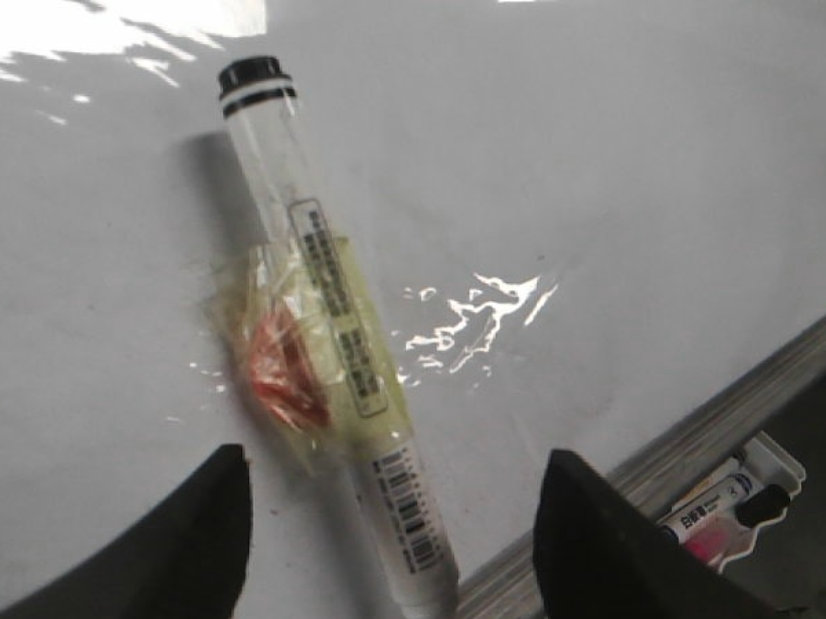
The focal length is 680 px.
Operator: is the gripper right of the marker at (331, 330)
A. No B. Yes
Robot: B
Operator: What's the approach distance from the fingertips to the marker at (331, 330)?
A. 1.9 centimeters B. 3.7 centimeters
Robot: A
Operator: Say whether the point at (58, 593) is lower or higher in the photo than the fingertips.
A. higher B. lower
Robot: B
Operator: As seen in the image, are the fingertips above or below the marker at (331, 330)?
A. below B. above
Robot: A
